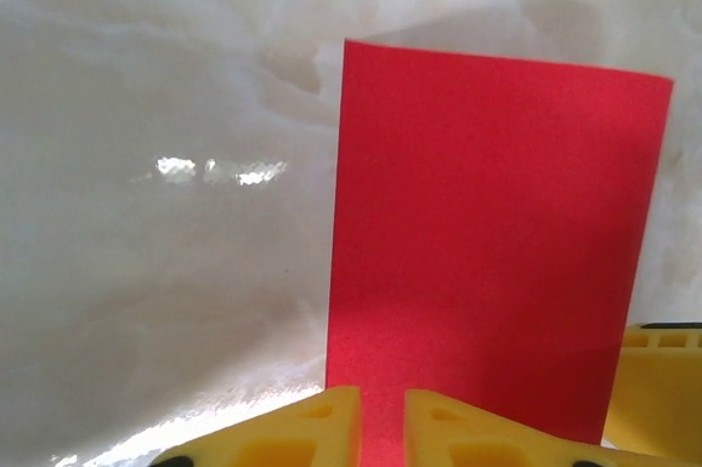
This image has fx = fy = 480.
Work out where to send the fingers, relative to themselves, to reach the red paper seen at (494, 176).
Right 2.4cm, up 3.7cm, forward 3.3cm.
